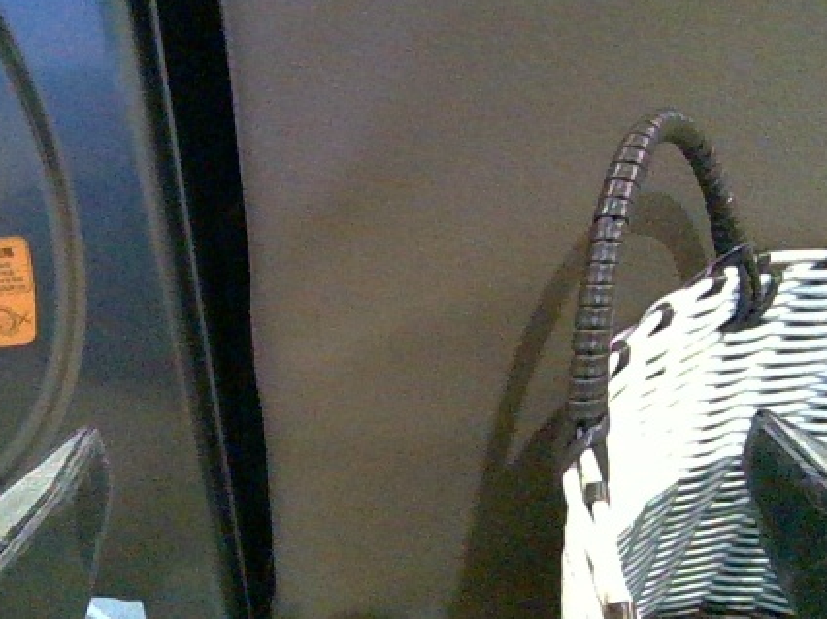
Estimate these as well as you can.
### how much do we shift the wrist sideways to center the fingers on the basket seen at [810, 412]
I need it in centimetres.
Right 22.9 centimetres.

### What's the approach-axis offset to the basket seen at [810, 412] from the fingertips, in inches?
Approximately 8.9 inches.

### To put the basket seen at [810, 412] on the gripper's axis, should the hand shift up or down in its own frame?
Down.

